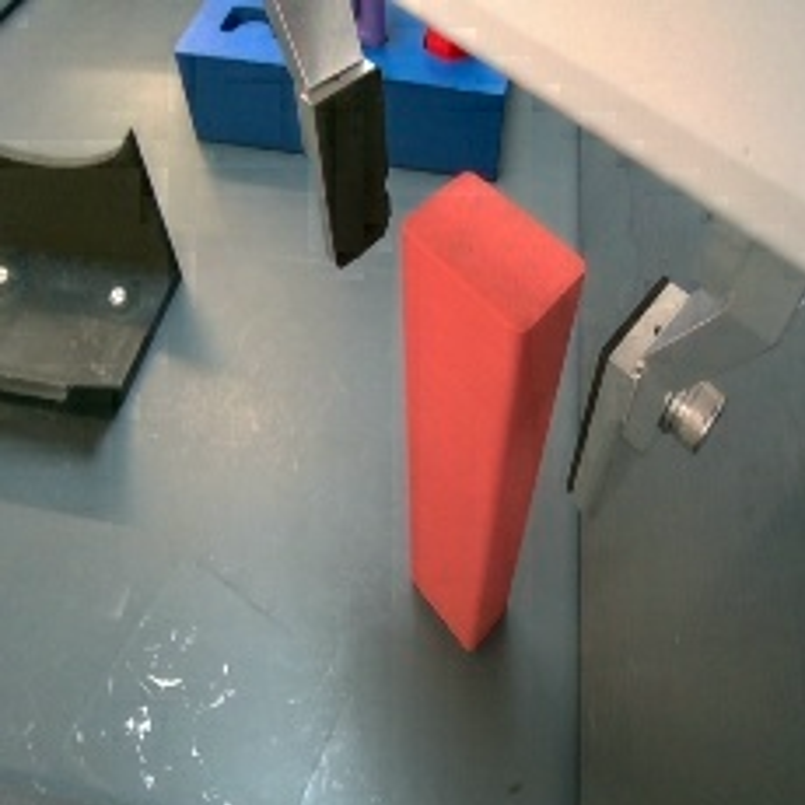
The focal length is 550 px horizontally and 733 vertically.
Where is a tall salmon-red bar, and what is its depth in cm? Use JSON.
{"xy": [491, 295], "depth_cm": 12.3}
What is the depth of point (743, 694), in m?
0.177
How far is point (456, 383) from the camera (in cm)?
14.6
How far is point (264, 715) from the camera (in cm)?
22.7
